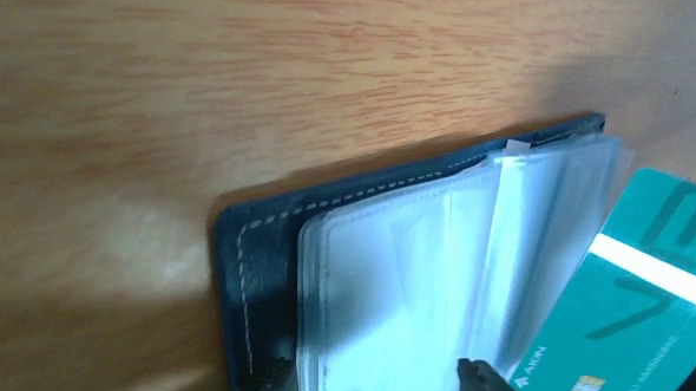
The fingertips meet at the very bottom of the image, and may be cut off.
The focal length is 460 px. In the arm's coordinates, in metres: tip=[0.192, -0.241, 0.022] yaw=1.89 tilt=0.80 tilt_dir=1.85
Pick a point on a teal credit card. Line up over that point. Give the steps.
Teal credit card: at (632, 324)
Spot straight below the gripper: (342, 358)
Offset right in the image ≈ 0.090 m
Offset up in the image ≈ -0.023 m (as if seen from straight overhead; perspective puts the point's pixel above the landing spot)
Image right, in the arm's axes = (cos(yaw), sin(yaw)) = (cos(1.89), sin(1.89)) = (-0.314, 0.949)
Image up, in the arm's axes = (-sin(yaw), cos(yaw)) = (-0.949, -0.314)
Move = offset right × image right + offset up × image up = 0.090 × (-0.314, 0.949) + (-0.023) × (-0.949, -0.314) = (-0.006, 0.093) m
New position = tip + move = (0.192, -0.241) + (-0.006, 0.093) = (0.186, -0.148) m
Length of the move = √((-0.006)² + 0.093²) = 0.093 m
Lined up before the move (within 0.02 m)? 0.093 ≥ 0.02, so no
